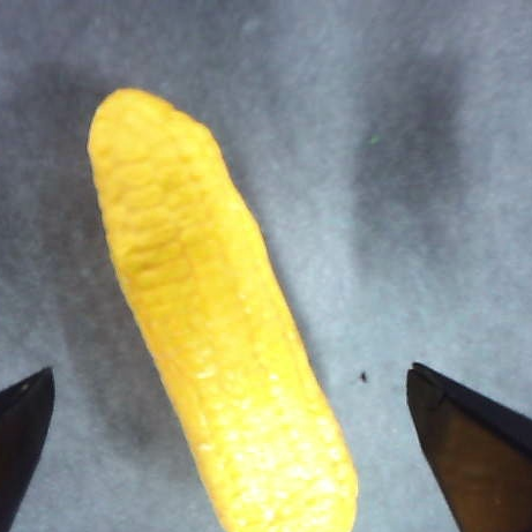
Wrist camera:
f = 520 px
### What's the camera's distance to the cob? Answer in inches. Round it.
The range from the camera to the cob is 5in.

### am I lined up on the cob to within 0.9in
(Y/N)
Y

